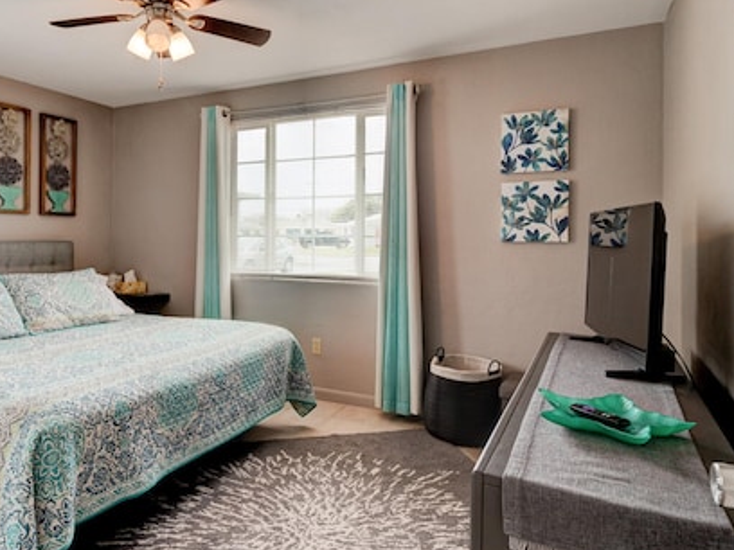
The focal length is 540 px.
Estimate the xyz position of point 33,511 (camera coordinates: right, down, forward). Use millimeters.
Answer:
(-1034, 733, 1606)

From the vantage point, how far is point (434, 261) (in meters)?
3.74

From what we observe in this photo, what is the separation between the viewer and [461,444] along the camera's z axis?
3.41m

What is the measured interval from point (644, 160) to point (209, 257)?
2.96 metres

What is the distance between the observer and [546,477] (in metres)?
1.14

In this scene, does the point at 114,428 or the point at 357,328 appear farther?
the point at 357,328

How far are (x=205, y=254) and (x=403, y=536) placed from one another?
2618 mm

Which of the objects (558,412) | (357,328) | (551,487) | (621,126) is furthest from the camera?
(357,328)

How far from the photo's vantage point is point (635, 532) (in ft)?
3.44

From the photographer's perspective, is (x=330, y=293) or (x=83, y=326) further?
(x=330, y=293)

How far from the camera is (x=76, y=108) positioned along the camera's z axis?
13.9 ft

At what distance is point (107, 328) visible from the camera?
10.7 feet

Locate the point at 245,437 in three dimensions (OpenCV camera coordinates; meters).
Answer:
(-0.75, 0.99, 3.32)

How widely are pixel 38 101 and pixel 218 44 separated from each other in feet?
5.86

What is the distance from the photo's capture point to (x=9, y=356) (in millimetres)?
2396

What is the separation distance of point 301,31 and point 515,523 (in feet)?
9.17

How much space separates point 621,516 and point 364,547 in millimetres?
1425

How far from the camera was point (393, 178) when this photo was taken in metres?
3.65

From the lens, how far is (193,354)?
8.78ft

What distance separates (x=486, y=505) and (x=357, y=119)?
3.17 m

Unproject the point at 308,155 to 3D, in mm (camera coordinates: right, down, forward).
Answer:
(-453, -908, 4046)

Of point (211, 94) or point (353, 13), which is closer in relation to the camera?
point (353, 13)

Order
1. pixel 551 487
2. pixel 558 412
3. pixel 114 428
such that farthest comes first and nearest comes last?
pixel 114 428
pixel 558 412
pixel 551 487
